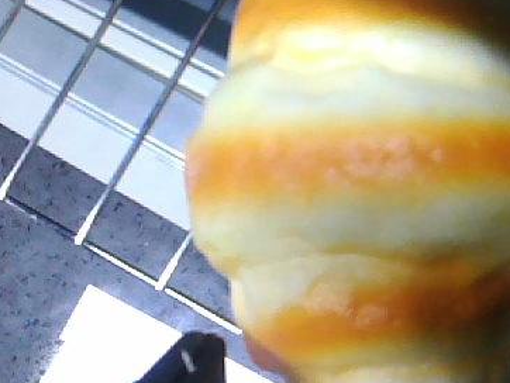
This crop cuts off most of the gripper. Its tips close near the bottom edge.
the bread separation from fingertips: 3.6 cm.
